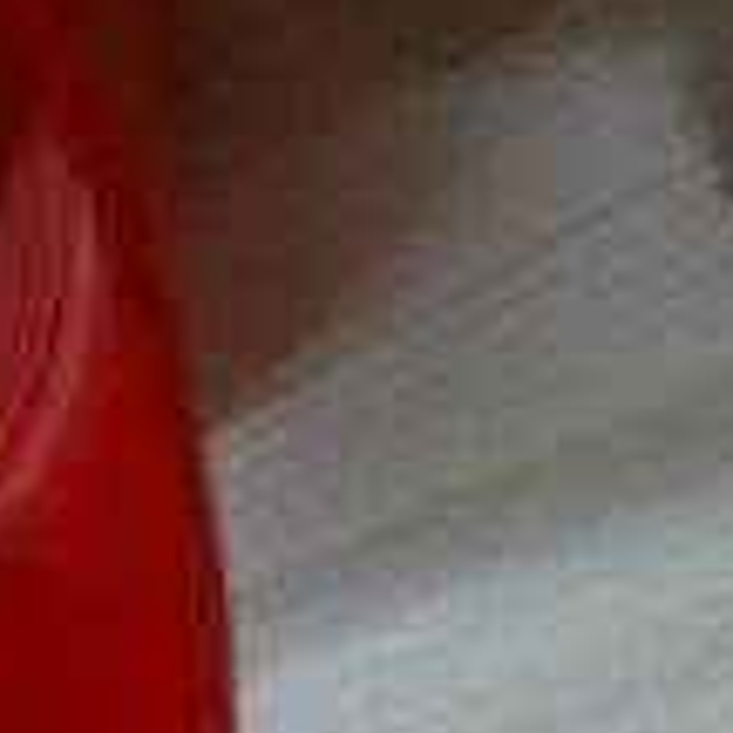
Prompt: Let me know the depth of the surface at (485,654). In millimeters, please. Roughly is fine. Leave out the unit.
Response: 99

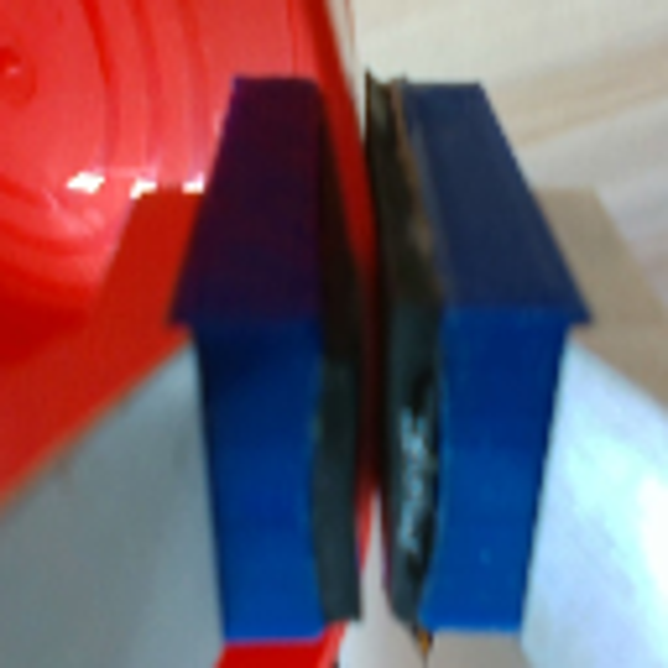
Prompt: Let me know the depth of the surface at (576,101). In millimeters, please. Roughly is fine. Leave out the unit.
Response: 300

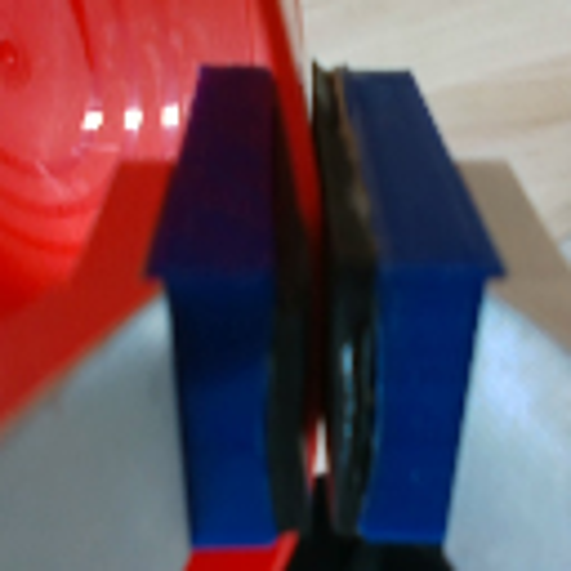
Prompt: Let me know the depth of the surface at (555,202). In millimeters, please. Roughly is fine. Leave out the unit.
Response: 329

